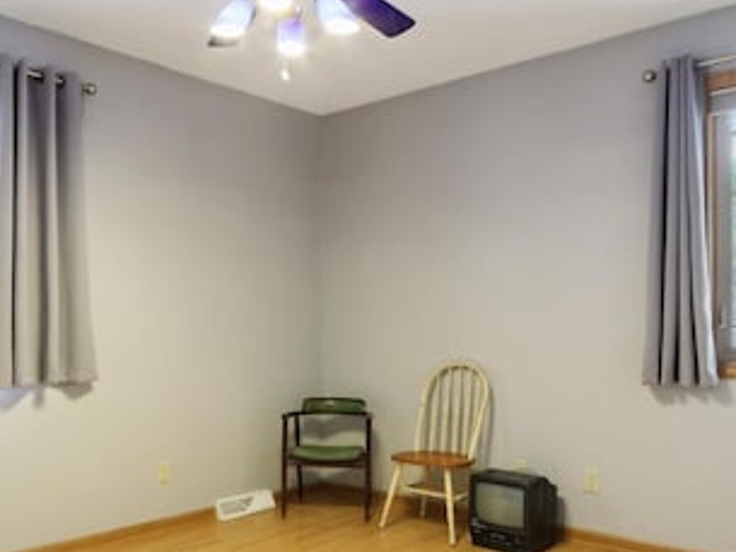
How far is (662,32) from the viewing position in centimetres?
385

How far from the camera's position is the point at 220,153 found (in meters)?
4.51

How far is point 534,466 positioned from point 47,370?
2601 millimetres

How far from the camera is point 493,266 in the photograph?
4.34m

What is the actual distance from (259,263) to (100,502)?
1764 millimetres

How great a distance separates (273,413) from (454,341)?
1258 mm

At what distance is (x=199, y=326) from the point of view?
4308 mm

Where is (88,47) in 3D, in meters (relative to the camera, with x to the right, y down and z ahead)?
(-1.46, -1.18, 3.80)

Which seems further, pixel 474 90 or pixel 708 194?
pixel 474 90

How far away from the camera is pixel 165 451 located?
4.05 meters

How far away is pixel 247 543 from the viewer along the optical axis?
3770 mm

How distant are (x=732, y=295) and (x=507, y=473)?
4.48ft

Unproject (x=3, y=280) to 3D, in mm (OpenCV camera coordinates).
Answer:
(-1668, 23, 3253)

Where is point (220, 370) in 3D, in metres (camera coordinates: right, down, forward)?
(-0.90, 0.57, 4.41)

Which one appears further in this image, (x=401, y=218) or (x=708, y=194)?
(x=401, y=218)

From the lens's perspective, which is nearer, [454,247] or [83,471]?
[83,471]

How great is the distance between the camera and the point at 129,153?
157 inches

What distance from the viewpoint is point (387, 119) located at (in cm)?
486

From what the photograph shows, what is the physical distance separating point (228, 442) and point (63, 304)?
140cm

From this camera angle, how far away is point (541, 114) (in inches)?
166

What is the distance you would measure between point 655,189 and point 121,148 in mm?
2695
